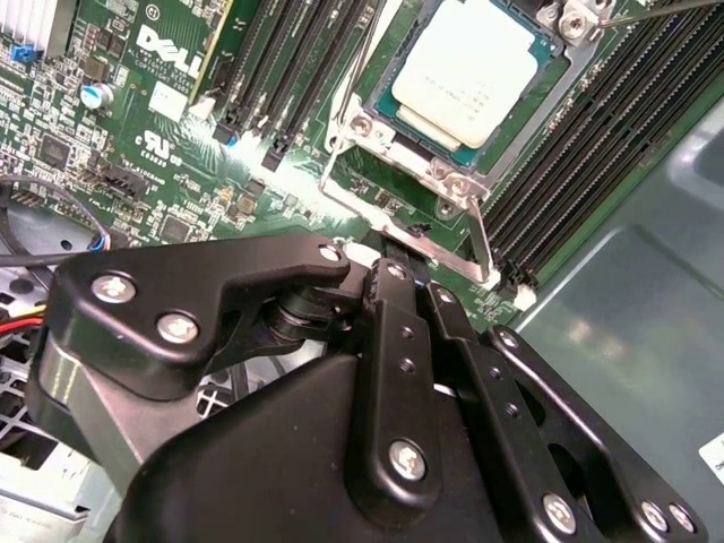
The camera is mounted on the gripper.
Question: Does the camera see the point at (66,266) at a greater distance than the cpu cover at (453,182)?
a: Yes b: No
Answer: b: No

Question: camera to the green board at (171,170) distance pls
a: 19.4 cm b: 11.2 cm
Answer: a: 19.4 cm

Question: camera to the thin locking lever at (485,238) distance pls
a: 28.7 cm b: 65.0 cm c: 19.1 cm d: 43.2 cm
Answer: c: 19.1 cm

Question: From where the camera stands, is the point at (524,306) or the point at (249,407) closer?
a: the point at (249,407) b: the point at (524,306)
Answer: a: the point at (249,407)

Question: Say how much deeper the point at (327,229) sits than the point at (723,397).
a: 17.4 cm b: 8.2 cm c: 3.9 cm d: 36.9 cm
Answer: b: 8.2 cm

Question: Based on this photo, what's the distance between the cpu cover at (453,182) and the green board at (171,170)?
a: 12.1 cm b: 3.5 cm c: 8.0 cm d: 5.3 cm
Answer: a: 12.1 cm

